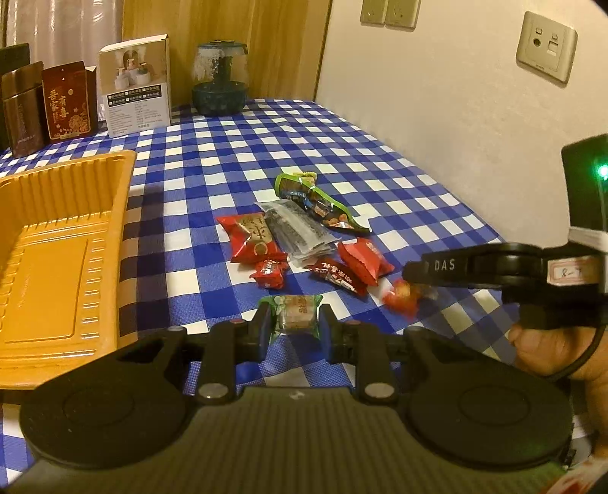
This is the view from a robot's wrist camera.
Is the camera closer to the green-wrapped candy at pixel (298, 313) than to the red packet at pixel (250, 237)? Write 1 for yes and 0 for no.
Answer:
1
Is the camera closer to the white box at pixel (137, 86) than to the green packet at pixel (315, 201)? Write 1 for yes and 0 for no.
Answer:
0
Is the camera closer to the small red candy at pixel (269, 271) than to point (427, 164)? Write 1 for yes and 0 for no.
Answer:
1
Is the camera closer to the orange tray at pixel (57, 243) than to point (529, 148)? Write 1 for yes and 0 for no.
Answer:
1
